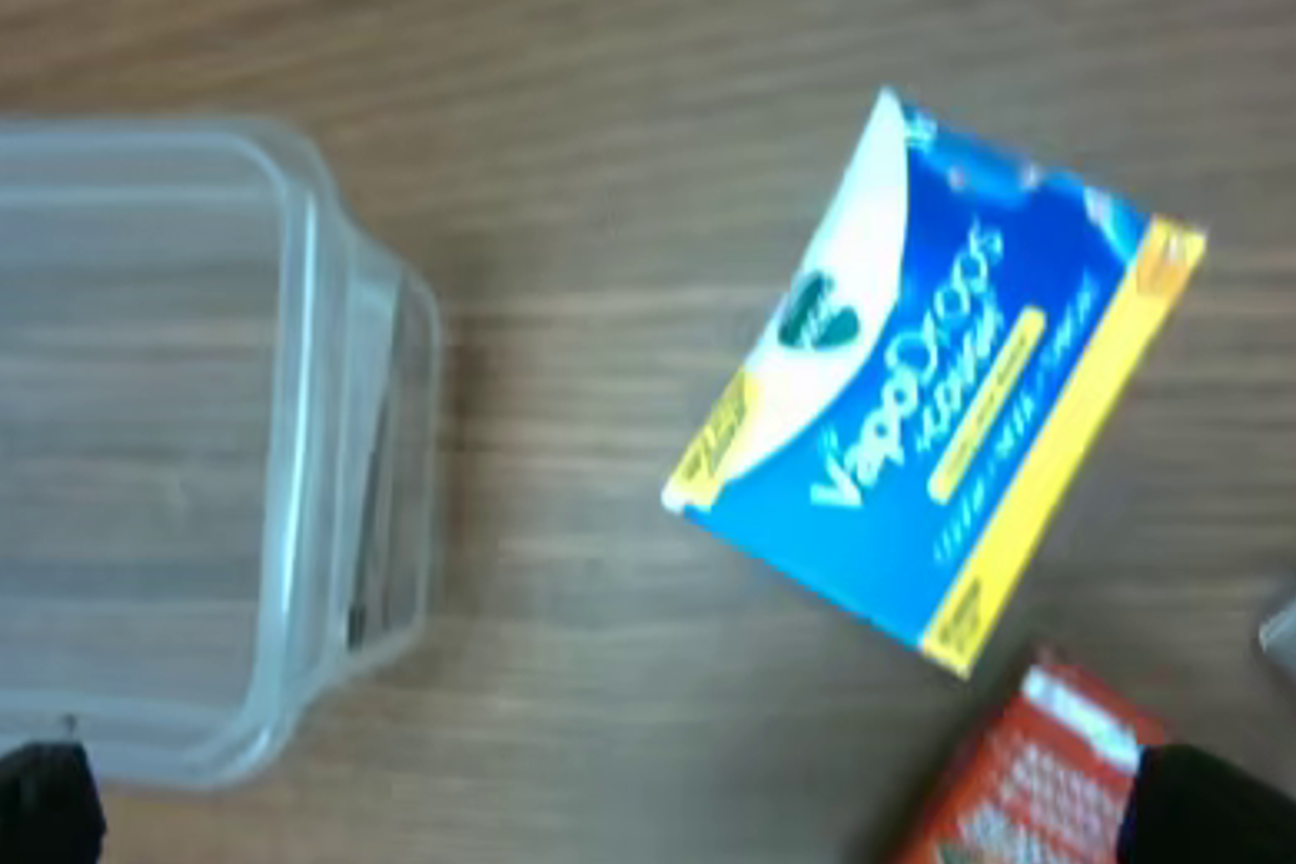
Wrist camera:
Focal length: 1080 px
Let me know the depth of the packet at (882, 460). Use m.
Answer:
Estimated at 0.249 meters.
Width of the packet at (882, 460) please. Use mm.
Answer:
About 75 millimeters, judging by the image.
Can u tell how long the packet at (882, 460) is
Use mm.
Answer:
110 millimeters.
